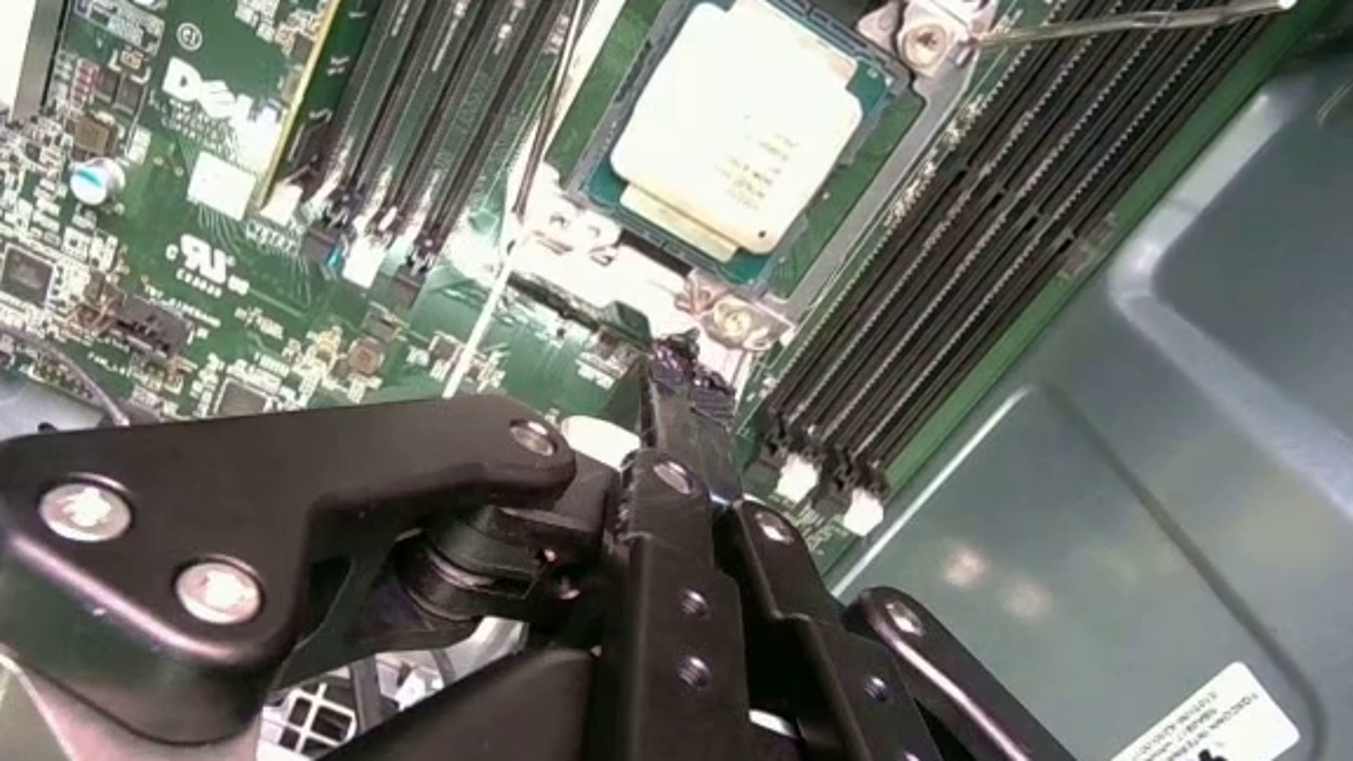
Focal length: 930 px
(1) whats closer to the camera the cpu or the thin lever
Solution: the thin lever
(2) The cpu — how wide is it in reality?
Solution: 4.2 centimeters
